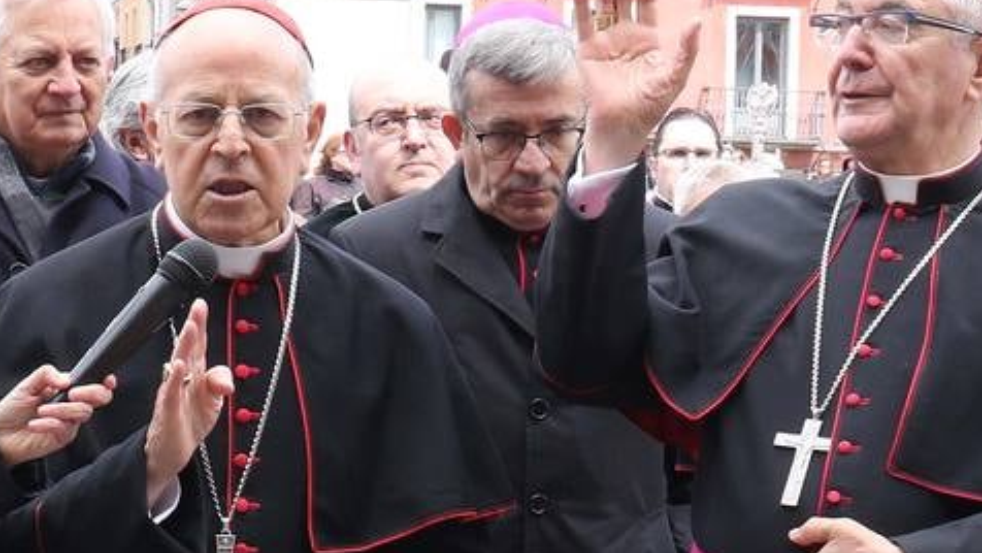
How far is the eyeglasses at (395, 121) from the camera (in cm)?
649.2
